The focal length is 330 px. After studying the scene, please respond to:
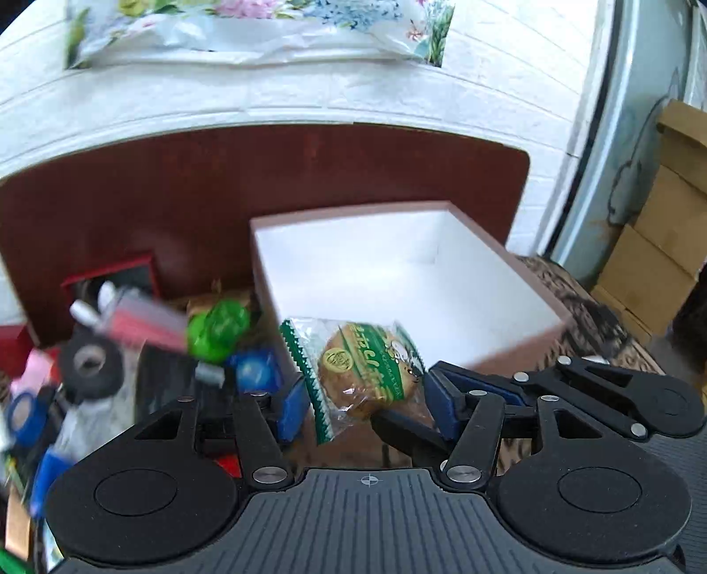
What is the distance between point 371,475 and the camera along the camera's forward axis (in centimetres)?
6.1

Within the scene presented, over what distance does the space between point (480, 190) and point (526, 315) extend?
0.240m

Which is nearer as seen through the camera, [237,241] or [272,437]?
[272,437]

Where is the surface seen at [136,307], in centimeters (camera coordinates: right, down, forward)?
(-25.9, 0.7, 30.5)

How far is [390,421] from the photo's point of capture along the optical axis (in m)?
0.127

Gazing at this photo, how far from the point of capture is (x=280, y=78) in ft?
1.019

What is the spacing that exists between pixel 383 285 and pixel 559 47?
1.972 feet

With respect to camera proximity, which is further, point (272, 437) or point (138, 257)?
point (138, 257)

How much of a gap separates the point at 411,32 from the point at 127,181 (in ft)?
1.181

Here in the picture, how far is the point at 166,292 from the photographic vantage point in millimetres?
379

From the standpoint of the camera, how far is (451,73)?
39.4 centimetres

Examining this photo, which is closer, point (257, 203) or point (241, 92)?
point (241, 92)

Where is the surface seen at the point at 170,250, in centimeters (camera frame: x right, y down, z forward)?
(-24.1, -6.2, 35.0)

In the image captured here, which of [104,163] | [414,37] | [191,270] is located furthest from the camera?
[191,270]

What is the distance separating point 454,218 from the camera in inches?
18.73

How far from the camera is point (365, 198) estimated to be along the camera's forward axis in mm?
431

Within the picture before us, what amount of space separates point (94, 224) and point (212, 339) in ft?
0.675

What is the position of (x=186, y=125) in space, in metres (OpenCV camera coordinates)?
(-0.204, -0.197, 0.292)

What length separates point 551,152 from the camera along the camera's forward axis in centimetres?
59.4

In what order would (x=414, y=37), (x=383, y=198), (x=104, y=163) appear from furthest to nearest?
(x=383, y=198)
(x=414, y=37)
(x=104, y=163)

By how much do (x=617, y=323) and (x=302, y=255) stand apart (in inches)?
20.96

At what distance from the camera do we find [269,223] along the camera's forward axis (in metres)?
0.380

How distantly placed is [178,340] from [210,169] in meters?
0.192
